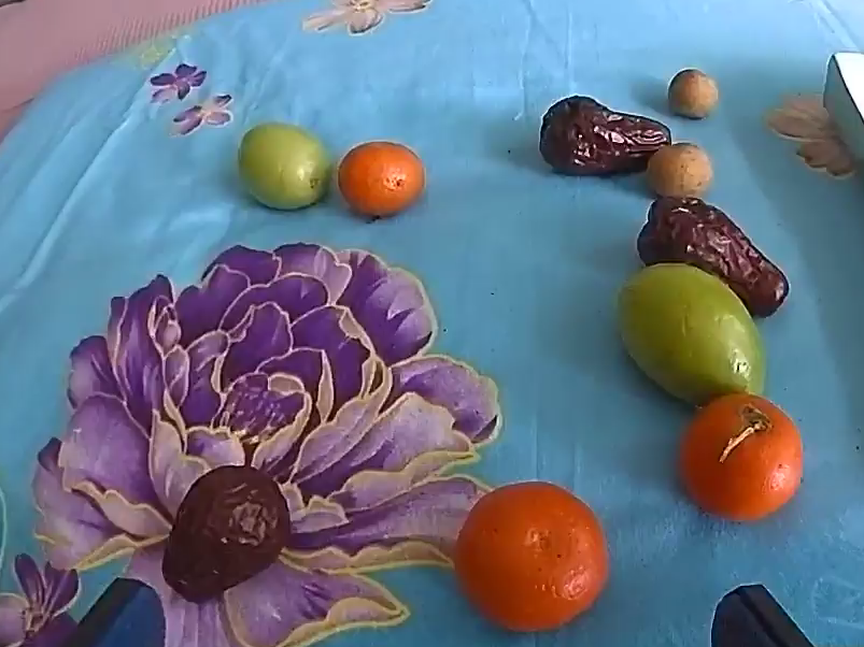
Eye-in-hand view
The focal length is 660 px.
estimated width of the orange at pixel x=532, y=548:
1.5 inches.
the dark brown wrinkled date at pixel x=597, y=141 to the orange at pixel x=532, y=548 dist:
6.6 inches.
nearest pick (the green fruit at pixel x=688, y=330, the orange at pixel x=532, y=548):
The orange.
